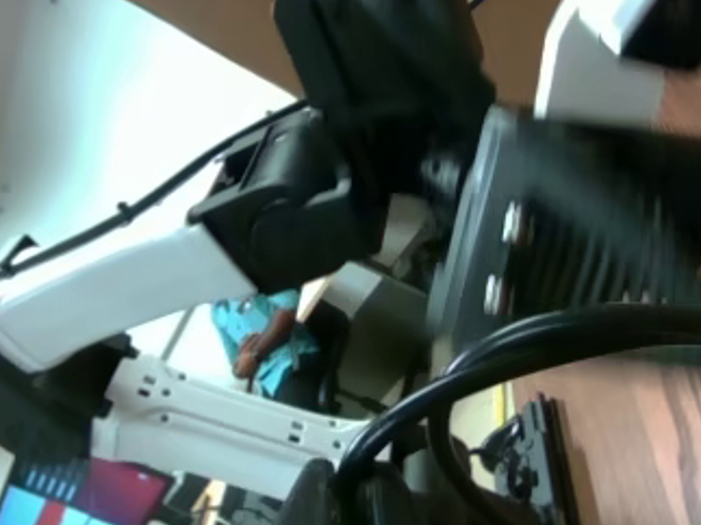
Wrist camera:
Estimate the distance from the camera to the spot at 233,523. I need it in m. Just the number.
1.70

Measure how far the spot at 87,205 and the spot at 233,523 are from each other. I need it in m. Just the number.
1.61

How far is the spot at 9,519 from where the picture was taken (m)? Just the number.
1.78

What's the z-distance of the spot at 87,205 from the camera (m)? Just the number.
2.83

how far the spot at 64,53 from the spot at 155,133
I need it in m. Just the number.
0.42

